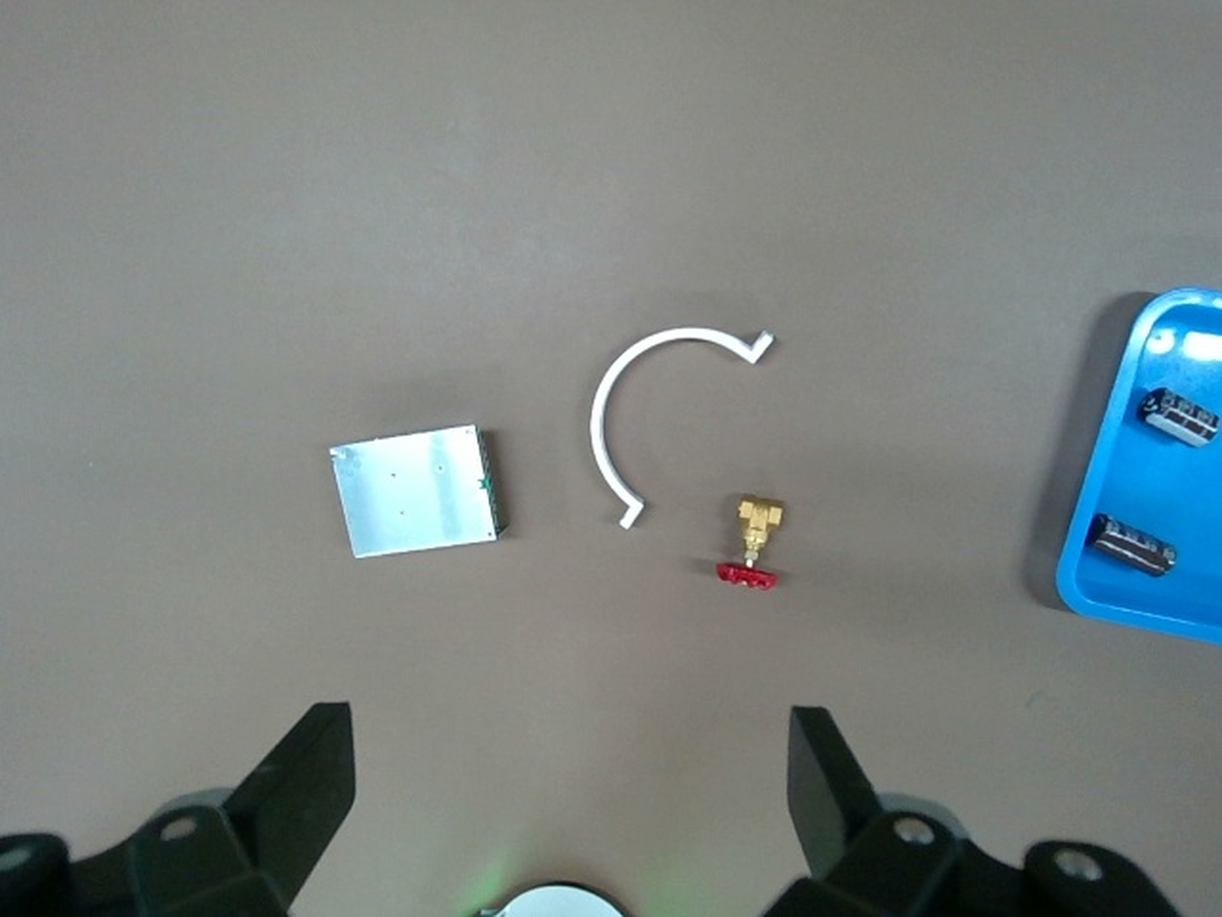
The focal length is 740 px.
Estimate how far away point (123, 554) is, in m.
0.70
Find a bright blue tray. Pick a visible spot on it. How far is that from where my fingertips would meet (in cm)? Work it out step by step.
Where the fingertips would meet: pixel (570, 746), depth: about 16.4 cm
Bright blue tray: pixel (1159, 486), depth: about 59.8 cm
Forward = object depth - fingertip depth = 59.8 - 16.4 = 43.4 cm
Right of the fingertips: about 45.3 cm
Down from the fingertips: about -4.6 cm
Straight-line distance = sqrt(forward^2 + right^2 + down^2) = sqrt(43.4^2 + 45.3^2 + (-4.6)^2) = 62.9 cm
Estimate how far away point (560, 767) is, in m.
0.70
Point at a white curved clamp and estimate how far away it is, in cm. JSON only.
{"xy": [749, 352], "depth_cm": 59.2}
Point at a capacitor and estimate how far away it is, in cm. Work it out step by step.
Pixel: (1110, 535)
Edge pixels: (1091, 527), (1174, 566)
Size in pixels = sqrt((1174 - 1091)^2 + (566 - 527)^2) = 92 px
Real size: about 6.8 cm
Distance from the camera = focal length * real size / size in pixels = 740 * 6.8 / 92 = 54.7 cm
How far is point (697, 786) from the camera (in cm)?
68.7
